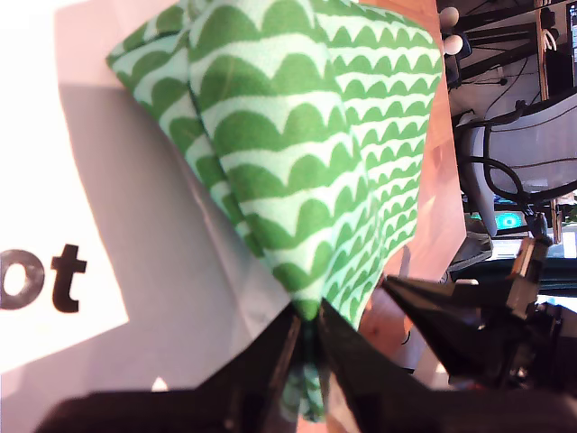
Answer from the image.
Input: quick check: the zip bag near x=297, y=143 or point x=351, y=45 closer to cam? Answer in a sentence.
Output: Between the zip bag near x=297, y=143 and point x=351, y=45, the lens is nearest to the zip bag near x=297, y=143.
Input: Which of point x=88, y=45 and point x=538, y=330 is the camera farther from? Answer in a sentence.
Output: Of point x=88, y=45 and point x=538, y=330, the camera is farther from point x=538, y=330.
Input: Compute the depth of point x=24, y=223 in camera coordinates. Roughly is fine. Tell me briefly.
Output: Looking through the camera, point x=24, y=223 is about 110 mm away.
